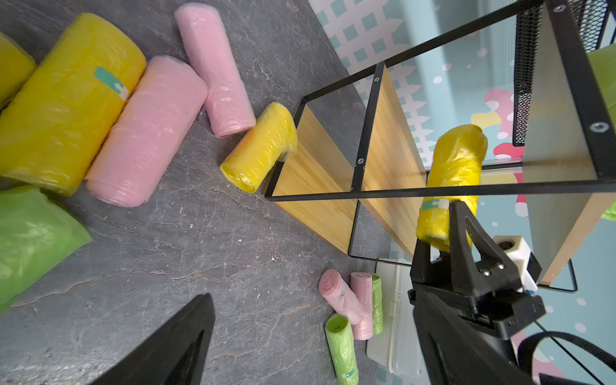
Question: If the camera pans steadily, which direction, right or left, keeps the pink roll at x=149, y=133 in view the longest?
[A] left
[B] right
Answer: A

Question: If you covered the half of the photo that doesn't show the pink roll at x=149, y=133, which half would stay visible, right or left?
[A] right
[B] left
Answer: B

